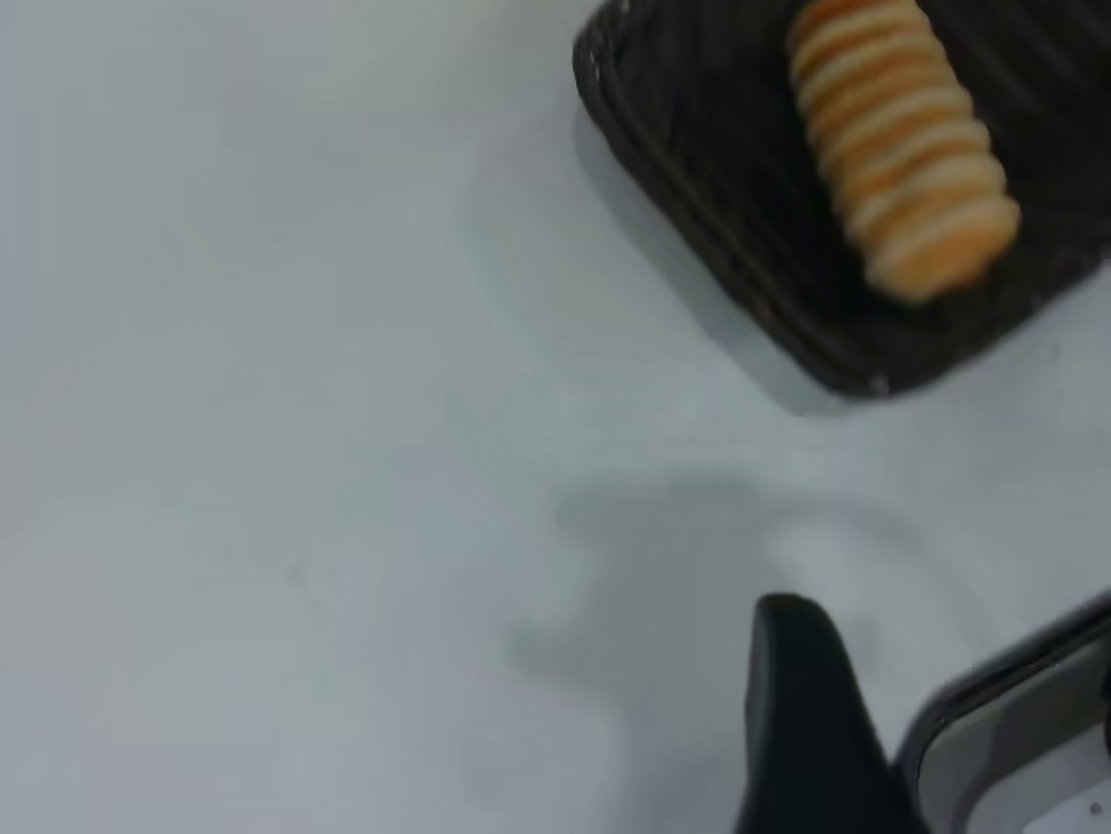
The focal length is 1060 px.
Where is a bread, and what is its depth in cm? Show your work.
Position in the image: (903, 148)
Endpoints: (818, 171), (972, 108)
Apparent size = √((972 - 818)² + (171 - 108)²) = 166 px
Real size ≈ 6.7 cm
Depth = focal length · real size / apparent size = 1060 · 6.7 / 166 = 42.8 cm
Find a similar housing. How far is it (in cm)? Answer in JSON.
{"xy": [1026, 749], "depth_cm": 48.3}
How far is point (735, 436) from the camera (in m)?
0.509
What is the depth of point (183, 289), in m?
0.543
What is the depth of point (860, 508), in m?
0.502
